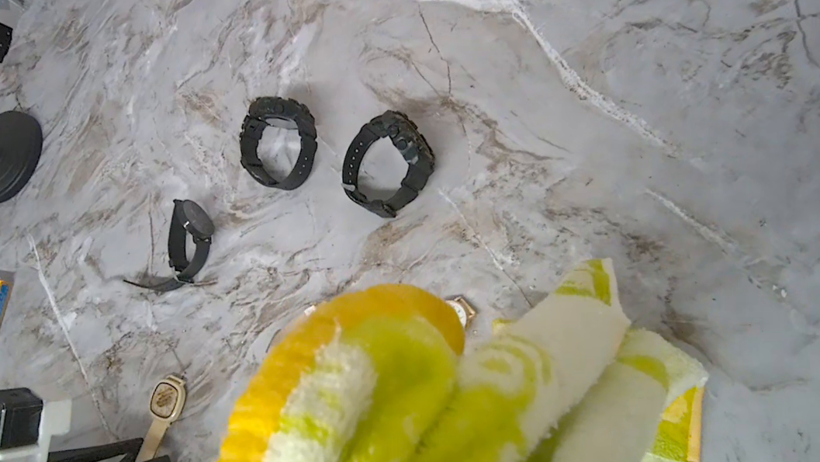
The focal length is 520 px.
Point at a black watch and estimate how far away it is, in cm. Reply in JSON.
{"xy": [390, 127], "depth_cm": 41.9}
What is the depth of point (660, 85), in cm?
40.4
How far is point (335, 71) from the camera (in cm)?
51.8
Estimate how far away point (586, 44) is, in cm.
43.3
